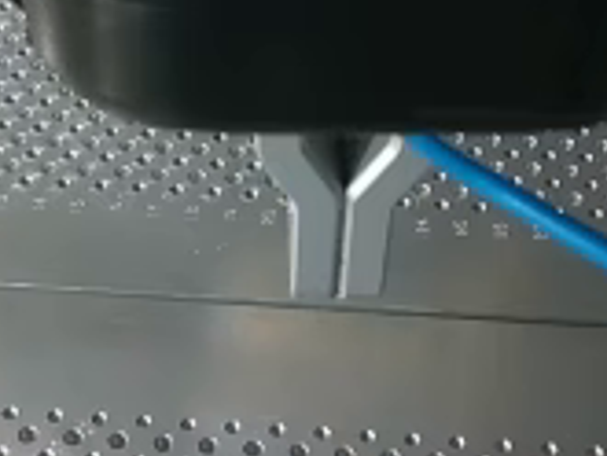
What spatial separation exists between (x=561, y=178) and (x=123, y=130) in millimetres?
240

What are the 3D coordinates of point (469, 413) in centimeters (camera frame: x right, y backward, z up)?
(7.5, -51.0, -8.4)

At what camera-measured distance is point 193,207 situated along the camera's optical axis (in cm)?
57.9

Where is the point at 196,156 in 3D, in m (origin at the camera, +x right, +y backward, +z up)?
(-0.058, -0.602, 0.039)

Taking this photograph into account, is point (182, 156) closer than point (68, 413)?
No

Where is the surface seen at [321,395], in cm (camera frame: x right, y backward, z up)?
(0.8, -51.1, -7.6)

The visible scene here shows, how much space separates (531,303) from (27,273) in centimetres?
24.8

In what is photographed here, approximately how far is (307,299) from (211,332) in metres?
0.05

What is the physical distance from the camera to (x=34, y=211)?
572mm

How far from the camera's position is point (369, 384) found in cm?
51.6

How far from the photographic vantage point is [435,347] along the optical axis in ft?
1.74

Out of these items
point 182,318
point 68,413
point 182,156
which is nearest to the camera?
point 68,413

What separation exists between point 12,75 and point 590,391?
14.13 inches

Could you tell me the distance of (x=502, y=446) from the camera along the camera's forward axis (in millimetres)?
503

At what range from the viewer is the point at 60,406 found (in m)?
0.50

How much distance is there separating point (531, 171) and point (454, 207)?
0.05 metres

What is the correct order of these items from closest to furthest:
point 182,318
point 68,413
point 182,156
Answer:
point 68,413 → point 182,318 → point 182,156

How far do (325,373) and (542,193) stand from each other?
0.17m

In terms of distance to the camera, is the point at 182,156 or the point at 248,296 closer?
the point at 248,296

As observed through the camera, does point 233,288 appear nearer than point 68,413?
No

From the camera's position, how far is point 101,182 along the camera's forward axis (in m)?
0.59

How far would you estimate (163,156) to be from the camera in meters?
0.60

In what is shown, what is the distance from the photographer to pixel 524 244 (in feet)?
1.89
